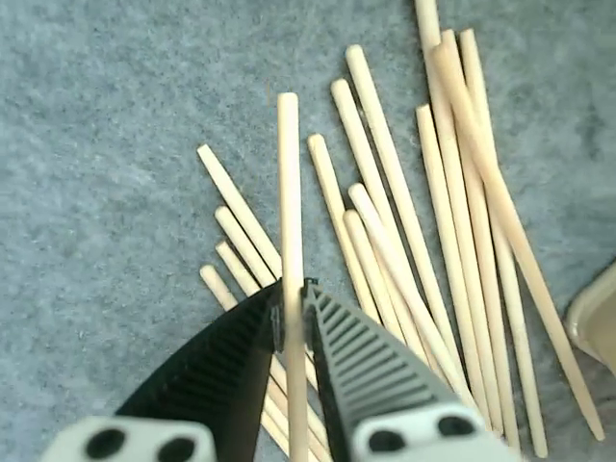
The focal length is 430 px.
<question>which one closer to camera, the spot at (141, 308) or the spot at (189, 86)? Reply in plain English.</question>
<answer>Comparing the spot at (141, 308) with the spot at (189, 86), the nearer to the camera is the spot at (189, 86).</answer>
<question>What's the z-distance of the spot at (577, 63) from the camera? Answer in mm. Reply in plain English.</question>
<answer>In camera coordinates, the spot at (577, 63) has a depth of 133 millimetres.</answer>
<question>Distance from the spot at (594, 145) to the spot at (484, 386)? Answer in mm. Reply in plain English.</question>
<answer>The real-world distance between the spot at (484, 386) and the spot at (594, 145) is approximately 102 millimetres.</answer>
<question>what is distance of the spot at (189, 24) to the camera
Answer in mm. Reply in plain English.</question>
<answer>The spot at (189, 24) is at a depth of 133 millimetres.</answer>
